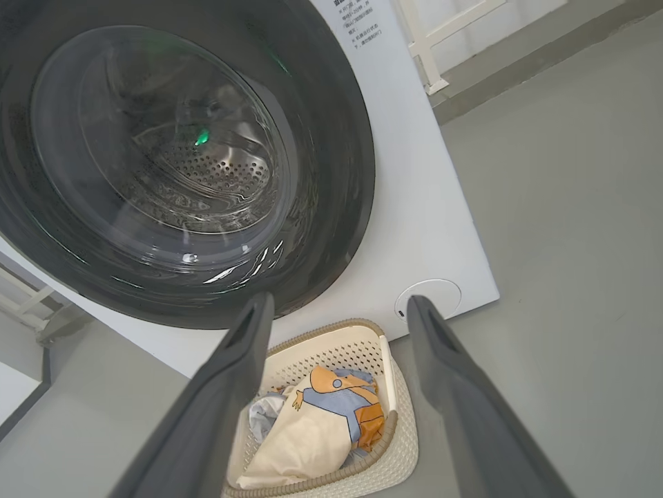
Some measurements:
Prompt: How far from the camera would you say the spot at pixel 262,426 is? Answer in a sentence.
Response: The spot at pixel 262,426 has a depth from the camera of 51.3 cm.

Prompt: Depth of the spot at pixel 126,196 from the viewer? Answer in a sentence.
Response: The camera is separated from the spot at pixel 126,196 by 44.8 cm.

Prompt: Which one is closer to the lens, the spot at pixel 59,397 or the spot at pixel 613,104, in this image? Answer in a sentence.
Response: Checking the spot at pixel 59,397 against the spot at pixel 613,104, the one with less depth is the spot at pixel 613,104.

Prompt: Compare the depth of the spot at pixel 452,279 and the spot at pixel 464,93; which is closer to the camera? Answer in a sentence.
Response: Of the spot at pixel 452,279 and the spot at pixel 464,93, the lower depth value goes to the spot at pixel 452,279.

